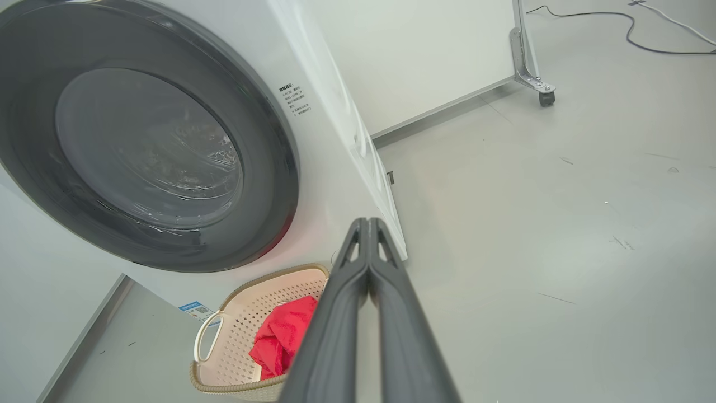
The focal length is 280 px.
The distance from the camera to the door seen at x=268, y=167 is 39 centimetres.
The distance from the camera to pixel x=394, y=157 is 99 centimetres.
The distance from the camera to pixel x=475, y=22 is 81 centimetres.
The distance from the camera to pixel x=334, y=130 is 41 centimetres.
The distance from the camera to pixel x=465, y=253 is 57 centimetres.
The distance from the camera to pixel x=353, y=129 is 54 centimetres.
